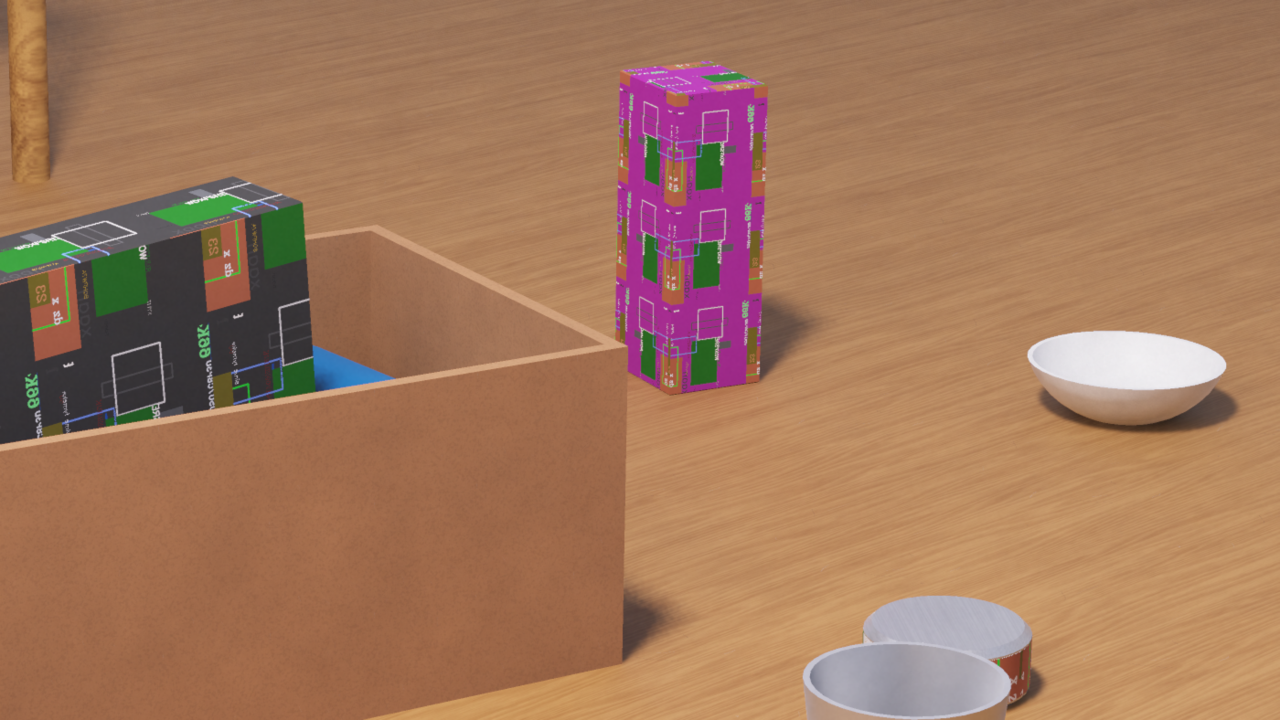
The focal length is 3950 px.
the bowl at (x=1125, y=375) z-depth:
2.5 m
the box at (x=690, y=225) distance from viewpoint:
2.4 m
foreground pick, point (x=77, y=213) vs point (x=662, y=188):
point (x=662, y=188)
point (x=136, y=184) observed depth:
2.9 m
